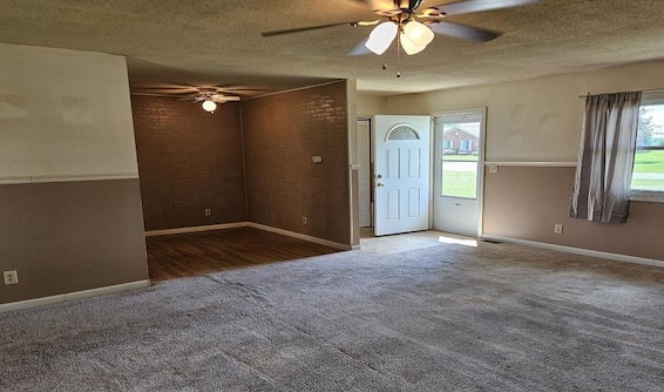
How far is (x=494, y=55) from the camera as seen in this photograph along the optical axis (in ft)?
13.0

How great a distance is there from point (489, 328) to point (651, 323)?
3.95 ft

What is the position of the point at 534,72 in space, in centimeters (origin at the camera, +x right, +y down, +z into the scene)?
(238, -145, 496)

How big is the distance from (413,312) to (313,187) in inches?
122

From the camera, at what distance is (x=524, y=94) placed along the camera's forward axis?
551cm

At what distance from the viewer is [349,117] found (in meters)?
5.48

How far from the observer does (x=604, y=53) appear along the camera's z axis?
12.8 feet

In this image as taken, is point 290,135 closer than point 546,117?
No

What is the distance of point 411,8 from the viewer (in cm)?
223

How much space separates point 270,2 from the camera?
245 centimetres

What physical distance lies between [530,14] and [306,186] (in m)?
4.07

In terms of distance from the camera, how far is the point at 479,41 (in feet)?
8.64

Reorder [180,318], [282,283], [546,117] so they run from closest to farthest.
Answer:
[180,318] < [282,283] < [546,117]

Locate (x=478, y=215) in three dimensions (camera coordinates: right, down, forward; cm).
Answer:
(217, 29, 625)

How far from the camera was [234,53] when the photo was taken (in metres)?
3.78

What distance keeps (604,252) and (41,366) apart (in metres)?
5.46

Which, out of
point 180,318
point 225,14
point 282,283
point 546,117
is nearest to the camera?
point 225,14

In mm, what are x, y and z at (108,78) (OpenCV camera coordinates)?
(-2016, -1064, 3938)

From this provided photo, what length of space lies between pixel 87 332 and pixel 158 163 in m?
4.20

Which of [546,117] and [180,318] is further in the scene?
[546,117]

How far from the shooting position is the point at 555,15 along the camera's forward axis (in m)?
2.73

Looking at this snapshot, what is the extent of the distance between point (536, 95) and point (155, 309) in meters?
4.99

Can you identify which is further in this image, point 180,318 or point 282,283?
point 282,283
